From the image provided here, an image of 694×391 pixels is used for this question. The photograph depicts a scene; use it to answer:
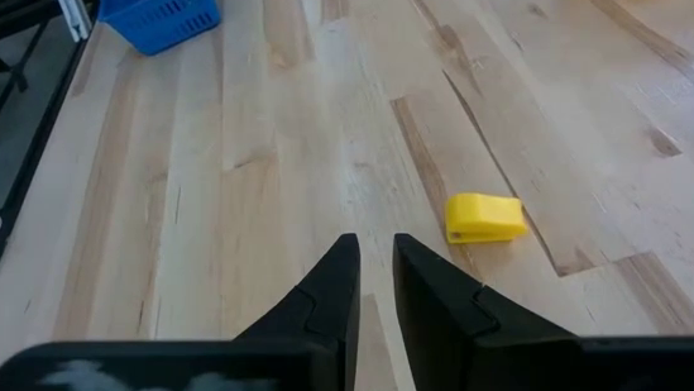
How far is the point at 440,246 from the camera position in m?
0.220

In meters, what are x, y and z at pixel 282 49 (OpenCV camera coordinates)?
(-0.058, -0.132, 0.369)

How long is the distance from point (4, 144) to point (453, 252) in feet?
8.919

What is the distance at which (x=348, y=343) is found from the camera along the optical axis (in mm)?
68

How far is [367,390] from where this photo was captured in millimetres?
189

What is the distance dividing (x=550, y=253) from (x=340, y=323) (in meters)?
0.172

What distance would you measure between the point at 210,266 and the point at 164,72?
0.801 ft

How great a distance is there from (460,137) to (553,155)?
0.177 ft

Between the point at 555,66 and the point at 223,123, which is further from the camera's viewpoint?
the point at 223,123

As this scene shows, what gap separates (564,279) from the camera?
0.633 ft

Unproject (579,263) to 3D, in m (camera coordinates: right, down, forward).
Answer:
(0.111, 0.032, 0.195)

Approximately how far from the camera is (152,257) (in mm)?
271

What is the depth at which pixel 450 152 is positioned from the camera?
25.3 cm

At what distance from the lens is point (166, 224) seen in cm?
28.5

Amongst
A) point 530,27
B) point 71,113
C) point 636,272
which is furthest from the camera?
point 71,113

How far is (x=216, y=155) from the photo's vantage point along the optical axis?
312 mm

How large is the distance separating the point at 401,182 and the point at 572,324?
0.379 feet

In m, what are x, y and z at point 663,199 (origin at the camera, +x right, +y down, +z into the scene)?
(0.156, 0.002, 0.201)

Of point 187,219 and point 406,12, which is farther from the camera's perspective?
point 406,12

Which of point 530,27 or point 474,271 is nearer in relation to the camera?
point 474,271

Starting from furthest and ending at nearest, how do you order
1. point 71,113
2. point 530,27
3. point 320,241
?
point 71,113 > point 530,27 > point 320,241

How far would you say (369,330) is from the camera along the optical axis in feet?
0.671

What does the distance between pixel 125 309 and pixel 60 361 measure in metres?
0.253
